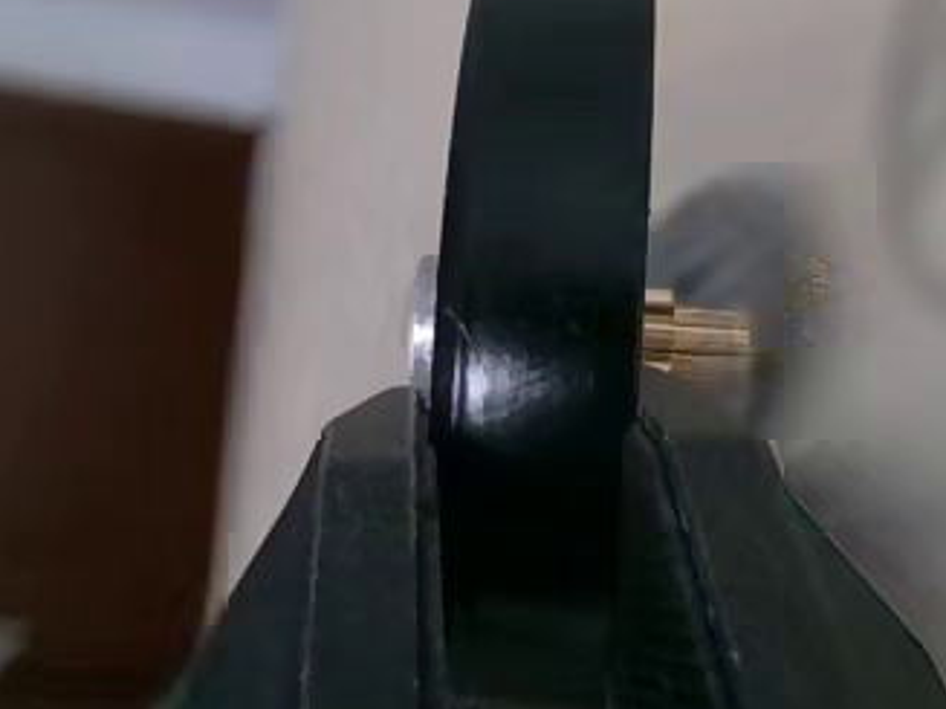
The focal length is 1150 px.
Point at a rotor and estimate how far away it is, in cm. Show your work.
Position in the image: (548, 305)
Edges: (438, 322), (640, 333)
Size in the image = sqrt((640 - 438)^2 + (333 - 322)^2) = 202 px
Physical size ≈ 1.5 cm
Distance from the camera = focal length * physical size / size in the image = 1150 * 1.5 / 202 = 8.5 cm
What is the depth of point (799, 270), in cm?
24.2
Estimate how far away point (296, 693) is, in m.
0.063
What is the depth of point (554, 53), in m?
0.093
